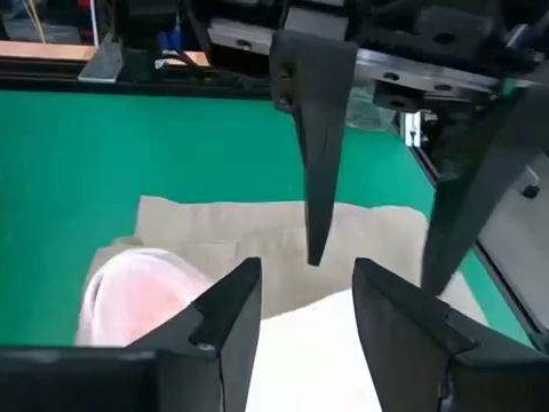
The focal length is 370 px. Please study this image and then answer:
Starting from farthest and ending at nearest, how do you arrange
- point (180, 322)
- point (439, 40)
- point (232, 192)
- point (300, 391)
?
point (232, 192) → point (300, 391) → point (439, 40) → point (180, 322)

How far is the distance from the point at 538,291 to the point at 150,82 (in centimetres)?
160.5

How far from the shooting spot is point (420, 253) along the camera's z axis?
273 mm

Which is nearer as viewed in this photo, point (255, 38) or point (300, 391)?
point (255, 38)

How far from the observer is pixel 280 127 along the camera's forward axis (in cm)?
49.9

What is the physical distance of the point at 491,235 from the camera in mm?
1638

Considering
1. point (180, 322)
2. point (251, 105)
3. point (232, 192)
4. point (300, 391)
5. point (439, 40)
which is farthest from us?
point (251, 105)

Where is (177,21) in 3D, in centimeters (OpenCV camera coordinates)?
(-12.9, -24.6, 48.8)

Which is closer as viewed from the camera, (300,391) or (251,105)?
(300,391)

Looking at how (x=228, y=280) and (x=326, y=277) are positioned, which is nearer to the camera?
(x=228, y=280)

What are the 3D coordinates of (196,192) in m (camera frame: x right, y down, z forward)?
(-0.082, -0.014, 0.385)

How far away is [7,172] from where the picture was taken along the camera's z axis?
1.220ft

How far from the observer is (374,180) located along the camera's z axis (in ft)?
1.45

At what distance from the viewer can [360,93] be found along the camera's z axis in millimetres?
522

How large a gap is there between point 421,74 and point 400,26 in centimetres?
2.0

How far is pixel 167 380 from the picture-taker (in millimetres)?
36

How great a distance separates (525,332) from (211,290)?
0.33 meters

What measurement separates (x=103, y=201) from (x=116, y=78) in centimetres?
23.6

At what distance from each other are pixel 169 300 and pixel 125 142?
274 millimetres

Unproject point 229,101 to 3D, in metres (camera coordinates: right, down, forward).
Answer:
(-0.066, -0.151, 0.534)

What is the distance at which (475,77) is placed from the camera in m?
0.14

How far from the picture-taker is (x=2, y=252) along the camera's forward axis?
0.990ft

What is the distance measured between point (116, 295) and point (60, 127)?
1.029 feet
